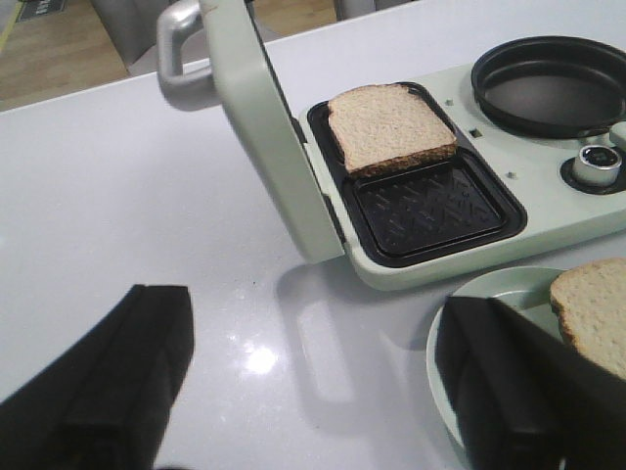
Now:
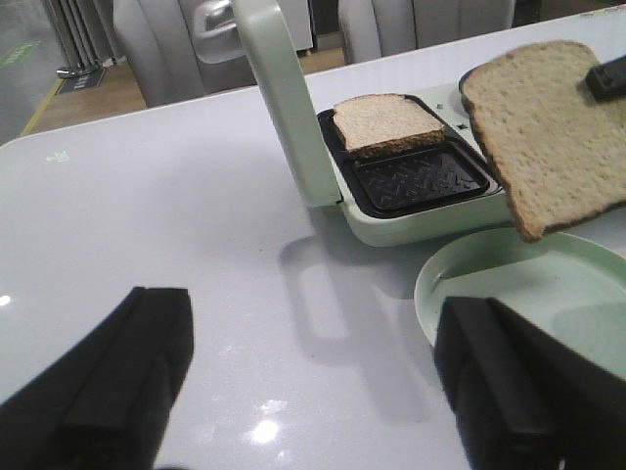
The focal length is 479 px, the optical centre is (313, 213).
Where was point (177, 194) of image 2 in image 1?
[157, 201]
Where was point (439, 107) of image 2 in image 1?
[449, 103]
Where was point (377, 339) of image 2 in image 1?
[386, 403]
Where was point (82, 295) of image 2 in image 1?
[62, 339]
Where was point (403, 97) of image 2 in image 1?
[407, 88]
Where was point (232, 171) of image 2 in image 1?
[217, 170]
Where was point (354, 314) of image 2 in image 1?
[360, 370]
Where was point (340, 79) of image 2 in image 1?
[332, 41]
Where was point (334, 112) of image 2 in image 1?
[329, 110]
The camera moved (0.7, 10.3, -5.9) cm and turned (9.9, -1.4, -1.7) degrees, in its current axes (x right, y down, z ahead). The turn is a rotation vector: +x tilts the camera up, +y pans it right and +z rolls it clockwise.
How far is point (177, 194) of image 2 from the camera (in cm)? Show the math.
Same point in image 1: (157, 201)
Lens distortion: small
Corrected for the turn = (157, 201) rotated by (-9.9, 1.4, 1.7) degrees = (168, 280)
Parallax in y = 280 - 194 = 86 px
Pixels from centre = 280 - 213 = 67 px
Depth = (focal length · move down - pixels from centre · move ahead) / parallax = (479 · 10.3 - 67 · (-5.9)) / 86 = (4933.7 - (-395.3)) / 86 = 5329 / 86 = 62.0 cm
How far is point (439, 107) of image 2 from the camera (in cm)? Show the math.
Same point in image 1: (449, 103)
Lens distortion: small
Corrected for the turn = (449, 103) rotated by (-9.9, 1.4, 1.7) degrees = (460, 191)
Parallax in y = 191 - 107 = 84 px
Pixels from centre = 191 - 213 = -22 px
Depth = (focal length · move down - pixels from centre · move ahead) / parallax = (479 · 10.3 - (-22) · (-5.9)) / 84 = (4933.7 - 129.8) / 84 = 4803.9 / 84 = 57.2 cm
